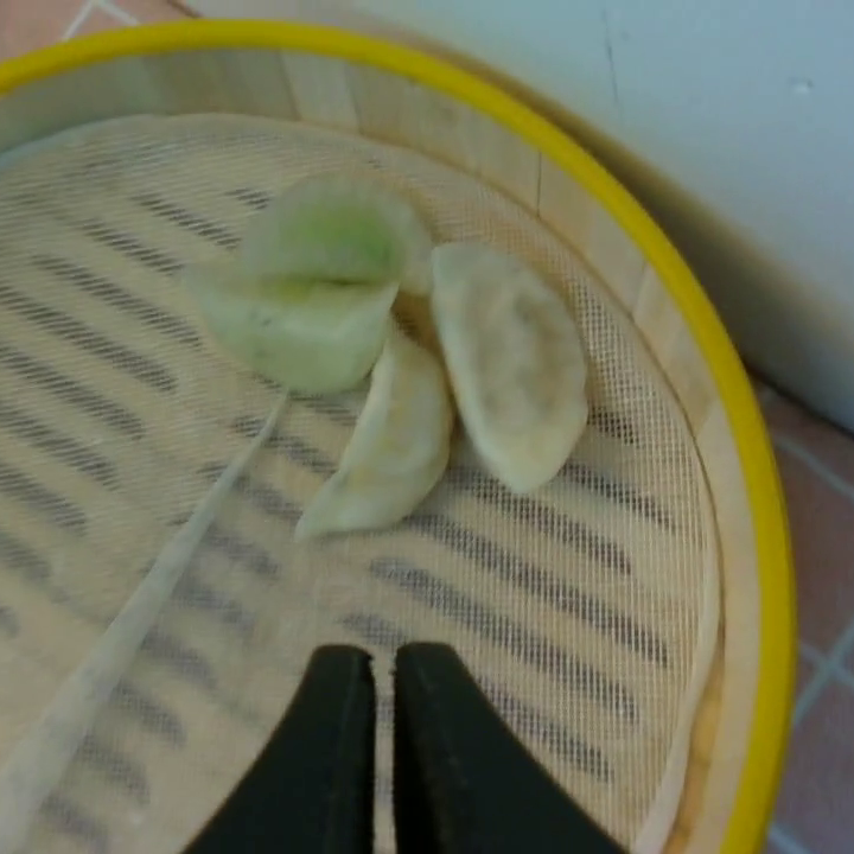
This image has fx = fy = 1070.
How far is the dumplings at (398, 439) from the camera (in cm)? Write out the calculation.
True size ≈ 4.6 cm
Edges: (354, 531), (438, 358)
Size in the image = sqrt((438 - 354)^2 + (531 - 358)^2) = 192 px
Distance from the camera = focal length * true size / size in the image = 1070 * 4.6 / 192 = 25.6 cm
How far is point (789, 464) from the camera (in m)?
0.28
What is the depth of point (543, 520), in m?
0.25
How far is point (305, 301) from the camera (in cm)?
26.1
